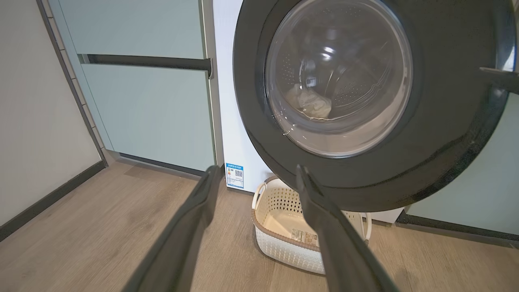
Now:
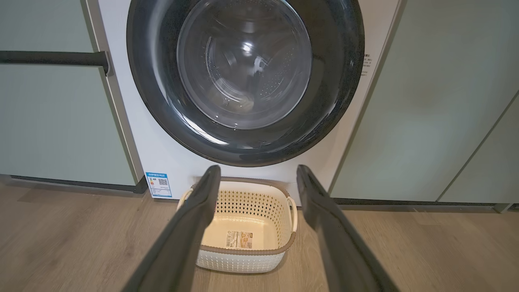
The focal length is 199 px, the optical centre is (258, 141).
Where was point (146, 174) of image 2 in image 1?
[226, 165]
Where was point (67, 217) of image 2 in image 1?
[160, 192]
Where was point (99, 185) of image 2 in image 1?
[187, 169]
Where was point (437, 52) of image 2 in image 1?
out of view
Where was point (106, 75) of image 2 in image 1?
[209, 78]
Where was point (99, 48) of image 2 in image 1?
[207, 56]
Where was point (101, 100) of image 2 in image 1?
[202, 98]
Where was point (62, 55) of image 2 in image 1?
[178, 61]
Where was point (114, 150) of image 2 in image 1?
[204, 140]
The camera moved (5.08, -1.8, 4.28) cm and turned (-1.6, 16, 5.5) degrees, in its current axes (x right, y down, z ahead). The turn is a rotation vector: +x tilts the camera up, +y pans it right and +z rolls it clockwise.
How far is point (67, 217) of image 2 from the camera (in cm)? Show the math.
In image 1: (160, 192)
Lens distortion: too large to triangulate
Depth by eye ≈ 64.5 cm
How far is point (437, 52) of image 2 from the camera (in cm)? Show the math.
In image 1: out of view, so can't triangulate
Depth by eye ≈ 41.2 cm
